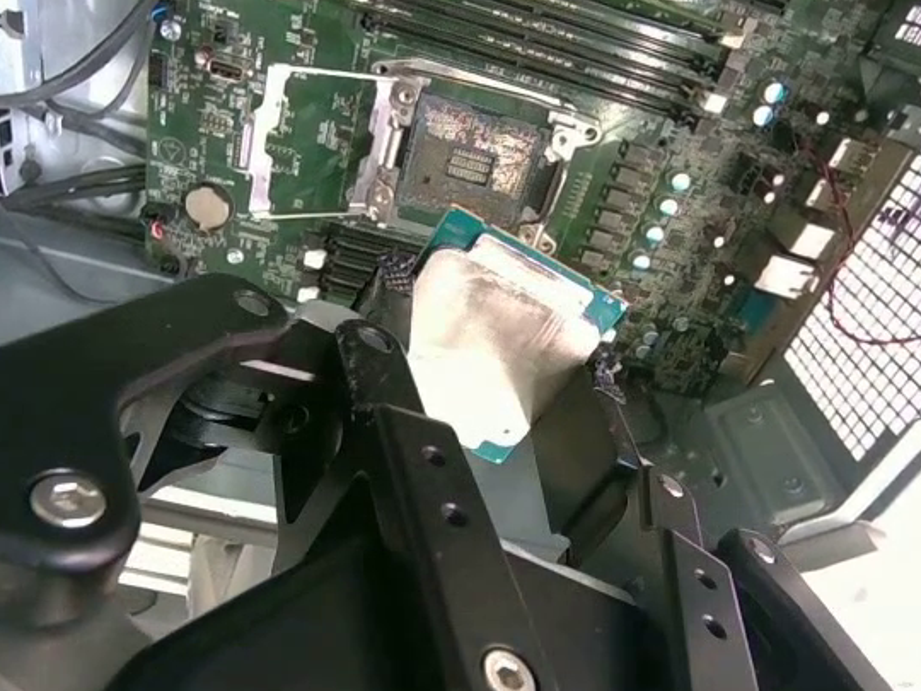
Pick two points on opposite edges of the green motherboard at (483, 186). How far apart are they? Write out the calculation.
Physical span ≈ 29.5 cm
Opposite edges: (147, 186), (792, 186)
Span in pixels = 792 − 147 = 645 px
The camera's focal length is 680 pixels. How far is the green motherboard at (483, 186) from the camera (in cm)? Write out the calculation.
Depth = focal length × physical span / span in pixels = 680 × 29.5 / 645 = 31.1 cm
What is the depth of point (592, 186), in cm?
31.0
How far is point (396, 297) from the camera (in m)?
0.133
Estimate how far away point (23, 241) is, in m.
0.325
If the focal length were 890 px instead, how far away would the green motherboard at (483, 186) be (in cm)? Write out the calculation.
Depth = focal length × physical span / span in pixels = 890 × 29.5 / 645 = 40.7 cm
